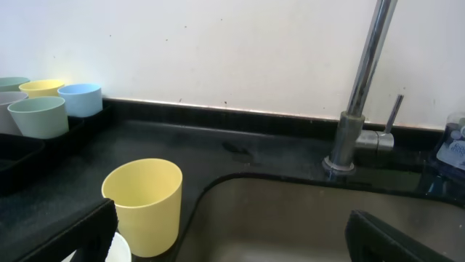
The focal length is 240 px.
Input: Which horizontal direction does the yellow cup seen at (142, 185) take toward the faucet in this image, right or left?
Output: Right
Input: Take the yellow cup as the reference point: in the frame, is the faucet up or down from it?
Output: Up
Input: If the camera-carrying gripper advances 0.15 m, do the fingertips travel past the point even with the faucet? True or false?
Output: False
